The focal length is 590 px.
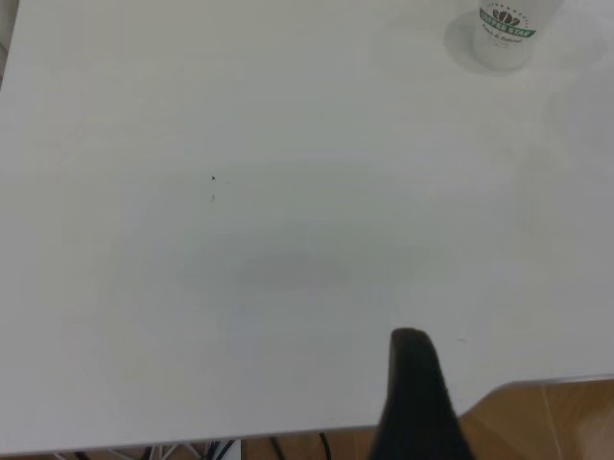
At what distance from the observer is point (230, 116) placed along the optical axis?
583mm

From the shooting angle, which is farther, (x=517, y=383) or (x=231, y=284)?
(x=231, y=284)

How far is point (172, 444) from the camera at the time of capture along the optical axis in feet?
1.490

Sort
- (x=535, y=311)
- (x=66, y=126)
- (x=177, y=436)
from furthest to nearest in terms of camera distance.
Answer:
(x=66, y=126)
(x=535, y=311)
(x=177, y=436)

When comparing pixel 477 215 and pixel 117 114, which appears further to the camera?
pixel 117 114

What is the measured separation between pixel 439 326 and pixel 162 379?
0.750 ft

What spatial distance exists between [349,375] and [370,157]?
0.686 ft

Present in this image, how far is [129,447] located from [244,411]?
0.294 ft

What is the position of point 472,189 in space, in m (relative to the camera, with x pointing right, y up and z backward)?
(0.146, 0.044, -0.543)

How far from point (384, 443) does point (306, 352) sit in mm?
397

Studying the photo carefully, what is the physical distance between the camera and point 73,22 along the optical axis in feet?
2.101

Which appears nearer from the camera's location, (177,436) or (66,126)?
(177,436)

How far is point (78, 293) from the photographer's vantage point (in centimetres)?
50.4

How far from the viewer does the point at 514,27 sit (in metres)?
0.540

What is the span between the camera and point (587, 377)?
467 millimetres

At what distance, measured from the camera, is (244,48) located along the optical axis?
62.2cm

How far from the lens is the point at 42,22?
0.641 metres

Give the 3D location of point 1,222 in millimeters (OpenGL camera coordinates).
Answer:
(-281, 13, -535)

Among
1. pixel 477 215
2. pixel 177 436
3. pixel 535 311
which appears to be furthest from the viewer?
pixel 477 215

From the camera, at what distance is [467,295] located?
0.498 metres

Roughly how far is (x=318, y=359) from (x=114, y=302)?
0.180 metres

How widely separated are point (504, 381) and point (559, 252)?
5.07 inches

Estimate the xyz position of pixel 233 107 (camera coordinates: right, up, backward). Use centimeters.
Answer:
(-8.0, 12.9, -58.8)
